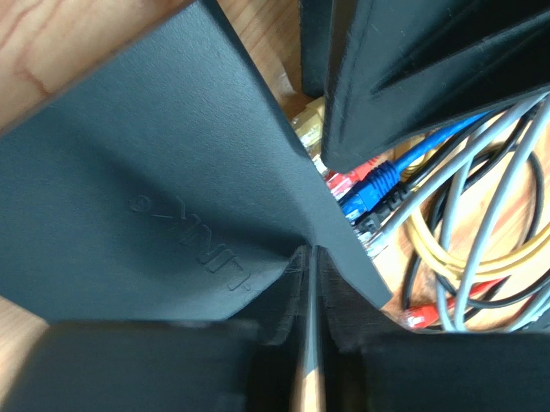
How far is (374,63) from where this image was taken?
92mm

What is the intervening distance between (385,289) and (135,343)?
0.547 ft

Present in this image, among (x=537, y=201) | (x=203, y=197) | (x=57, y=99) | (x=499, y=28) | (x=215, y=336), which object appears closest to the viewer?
(x=215, y=336)

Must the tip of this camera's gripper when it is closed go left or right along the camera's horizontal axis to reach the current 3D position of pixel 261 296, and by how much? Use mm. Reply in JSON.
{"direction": "left", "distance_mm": 18}

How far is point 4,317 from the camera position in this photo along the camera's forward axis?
14.1cm

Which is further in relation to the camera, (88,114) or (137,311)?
(137,311)

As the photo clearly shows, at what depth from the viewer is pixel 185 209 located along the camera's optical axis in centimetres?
12.5

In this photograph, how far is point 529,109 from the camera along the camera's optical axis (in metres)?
0.191

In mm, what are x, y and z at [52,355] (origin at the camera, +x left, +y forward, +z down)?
(19, 33, 13)

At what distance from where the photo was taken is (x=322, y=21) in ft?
0.413

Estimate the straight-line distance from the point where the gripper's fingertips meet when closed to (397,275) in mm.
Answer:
100

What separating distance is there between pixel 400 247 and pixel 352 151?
116mm

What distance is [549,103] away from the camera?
177mm

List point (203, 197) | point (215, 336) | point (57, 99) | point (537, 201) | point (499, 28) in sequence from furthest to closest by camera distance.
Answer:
point (537, 201)
point (203, 197)
point (57, 99)
point (499, 28)
point (215, 336)

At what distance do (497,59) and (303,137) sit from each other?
0.223 ft

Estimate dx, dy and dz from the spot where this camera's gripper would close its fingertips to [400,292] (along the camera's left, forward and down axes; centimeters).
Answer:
(-6.6, 8.4, 3.6)

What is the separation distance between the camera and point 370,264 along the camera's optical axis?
17.0 centimetres

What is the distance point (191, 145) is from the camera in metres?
0.117

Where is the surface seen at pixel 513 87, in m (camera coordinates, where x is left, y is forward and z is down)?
(-0.062, 0.091, -0.031)

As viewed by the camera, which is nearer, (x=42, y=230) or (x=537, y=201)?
(x=42, y=230)

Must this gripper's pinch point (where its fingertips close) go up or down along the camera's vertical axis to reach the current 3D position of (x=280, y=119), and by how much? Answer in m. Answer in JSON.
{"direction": "up", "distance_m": 0.049}

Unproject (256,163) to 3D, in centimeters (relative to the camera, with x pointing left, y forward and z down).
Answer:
(0.6, 12.8, -1.4)

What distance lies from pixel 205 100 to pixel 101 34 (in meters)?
0.039

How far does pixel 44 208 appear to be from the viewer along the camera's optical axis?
0.110 meters

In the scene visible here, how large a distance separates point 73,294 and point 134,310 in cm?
2.0

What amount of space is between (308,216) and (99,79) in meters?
0.081
